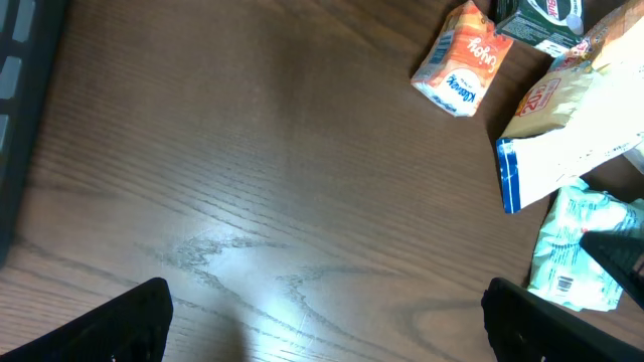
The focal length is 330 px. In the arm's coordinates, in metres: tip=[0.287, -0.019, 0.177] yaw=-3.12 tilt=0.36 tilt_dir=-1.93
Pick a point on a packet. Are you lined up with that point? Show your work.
Packet: at (455, 74)
Where the gripper would land: (292, 195)
Error right in the image: about 0.120 m
Error up in the image: about 0.095 m
Image right, in the arm's axes = (cos(yaw), sin(yaw)) = (cos(-3.12), sin(-3.12)) = (-1.000, -0.022)
Image up, in the arm's axes = (-sin(yaw), cos(yaw)) = (0.022, -1.000)
Move = error right * image right + error up * image up = 0.120 * (-1.000, -0.022) + 0.095 * (0.022, -1.000) = (-0.118, -0.098) m
New position = tip + move = (0.287, -0.019) + (-0.118, -0.098) = (0.169, -0.117) m
Length of the move = sqrt((-0.118)^2 + (-0.098)^2) = 0.153 m
Lined up (within 0.02 m)? 0.153 >= 0.02, so no
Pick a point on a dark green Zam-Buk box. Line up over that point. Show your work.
Dark green Zam-Buk box: at (541, 23)
Where the gripper would land: (292, 195)
Error right in the image: about 0.180 m
Error up in the image: about 0.133 m
Image right, in the arm's axes = (cos(yaw), sin(yaw)) = (cos(-3.12), sin(-3.12)) = (-1.000, -0.022)
Image up, in the arm's axes = (-sin(yaw), cos(yaw)) = (0.022, -1.000)
Move = error right * image right + error up * image up = 0.180 * (-1.000, -0.022) + 0.133 * (0.022, -1.000) = (-0.177, -0.137) m
New position = tip + move = (0.287, -0.019) + (-0.177, -0.137) = (0.110, -0.156) m
Length of the move = sqrt((-0.177)^2 + (-0.137)^2) = 0.224 m
Lined up to begin with (within 0.02 m)? 0.224 >= 0.02, so no
